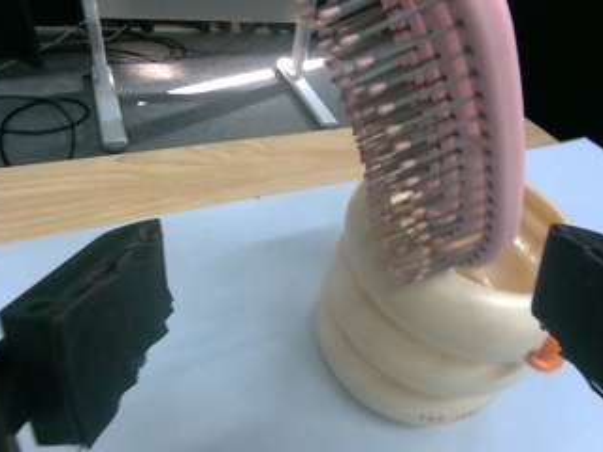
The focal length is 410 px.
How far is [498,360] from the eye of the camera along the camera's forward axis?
147mm

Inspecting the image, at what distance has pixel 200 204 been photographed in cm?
30.9

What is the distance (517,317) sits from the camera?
0.443ft

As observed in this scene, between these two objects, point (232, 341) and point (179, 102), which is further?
point (179, 102)

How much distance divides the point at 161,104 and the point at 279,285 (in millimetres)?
1411

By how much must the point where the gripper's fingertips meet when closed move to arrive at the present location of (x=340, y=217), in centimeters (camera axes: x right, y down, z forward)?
(1.5, -1.4, 18.2)

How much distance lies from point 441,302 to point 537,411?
132 millimetres

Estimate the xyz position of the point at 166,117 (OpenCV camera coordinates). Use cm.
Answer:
(-46.8, -37.7, 143.4)

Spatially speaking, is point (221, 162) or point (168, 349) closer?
point (168, 349)

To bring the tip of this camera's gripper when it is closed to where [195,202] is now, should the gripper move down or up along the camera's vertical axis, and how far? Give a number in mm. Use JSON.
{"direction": "up", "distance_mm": 25}

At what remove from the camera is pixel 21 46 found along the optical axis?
1264 mm

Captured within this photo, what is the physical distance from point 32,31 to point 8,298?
1361 millimetres

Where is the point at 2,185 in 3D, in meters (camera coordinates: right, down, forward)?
(-0.210, -0.028, 0.291)

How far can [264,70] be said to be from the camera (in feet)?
5.855

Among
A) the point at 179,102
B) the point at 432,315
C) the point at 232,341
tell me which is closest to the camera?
the point at 432,315

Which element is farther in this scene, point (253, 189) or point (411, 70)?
point (253, 189)

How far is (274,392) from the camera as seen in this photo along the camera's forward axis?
199mm

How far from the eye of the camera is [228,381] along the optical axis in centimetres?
20.0

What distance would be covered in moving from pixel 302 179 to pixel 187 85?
4.652ft

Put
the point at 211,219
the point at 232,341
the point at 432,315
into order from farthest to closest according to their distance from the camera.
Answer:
the point at 211,219, the point at 232,341, the point at 432,315

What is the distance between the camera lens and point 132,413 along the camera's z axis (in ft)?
0.599

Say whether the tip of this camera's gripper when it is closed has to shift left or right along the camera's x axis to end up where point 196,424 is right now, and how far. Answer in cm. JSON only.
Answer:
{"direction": "left", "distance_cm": 6.0}

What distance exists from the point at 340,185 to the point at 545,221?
0.169 meters

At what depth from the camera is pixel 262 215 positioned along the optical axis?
28.3 centimetres

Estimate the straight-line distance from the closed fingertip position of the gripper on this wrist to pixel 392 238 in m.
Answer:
0.032

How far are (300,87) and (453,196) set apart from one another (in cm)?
167.6

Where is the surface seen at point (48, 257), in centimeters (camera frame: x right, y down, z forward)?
(-14.2, 1.8, 23.3)
